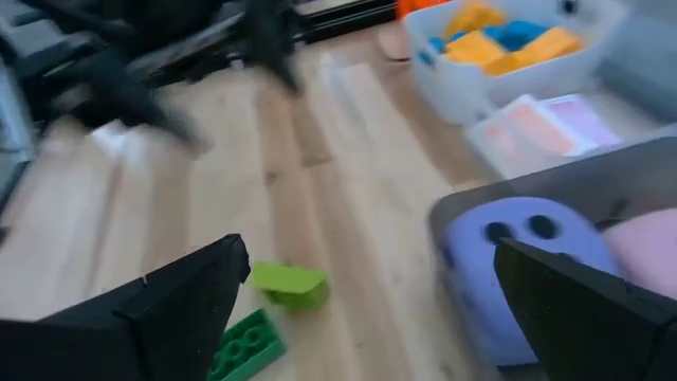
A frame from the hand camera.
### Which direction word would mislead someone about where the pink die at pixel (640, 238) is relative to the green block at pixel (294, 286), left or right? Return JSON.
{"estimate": "left"}

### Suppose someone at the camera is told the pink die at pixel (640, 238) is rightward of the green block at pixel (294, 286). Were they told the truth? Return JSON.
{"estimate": "yes"}

